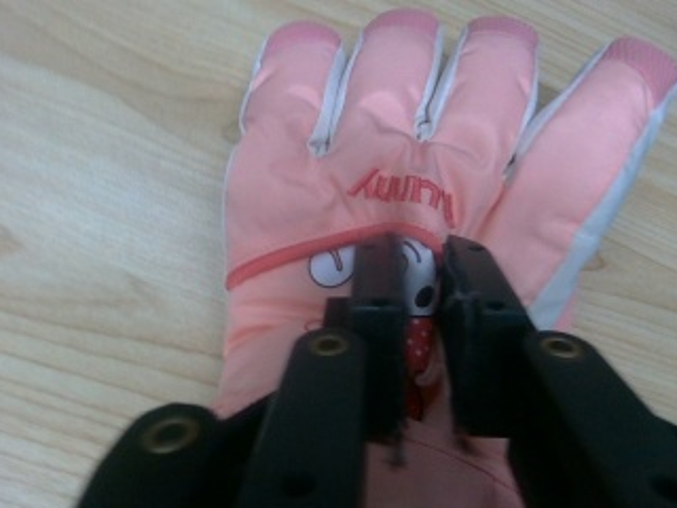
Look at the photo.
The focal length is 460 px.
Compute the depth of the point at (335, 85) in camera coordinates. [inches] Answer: 5.0 in
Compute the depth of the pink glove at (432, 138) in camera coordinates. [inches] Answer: 5.2 in
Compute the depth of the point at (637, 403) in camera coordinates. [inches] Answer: 2.2 in
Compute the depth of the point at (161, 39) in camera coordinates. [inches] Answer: 6.0 in
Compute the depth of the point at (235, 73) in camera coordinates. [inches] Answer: 6.0 in
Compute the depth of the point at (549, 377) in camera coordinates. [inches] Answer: 2.4 in
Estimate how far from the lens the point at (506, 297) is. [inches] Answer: 3.0 in
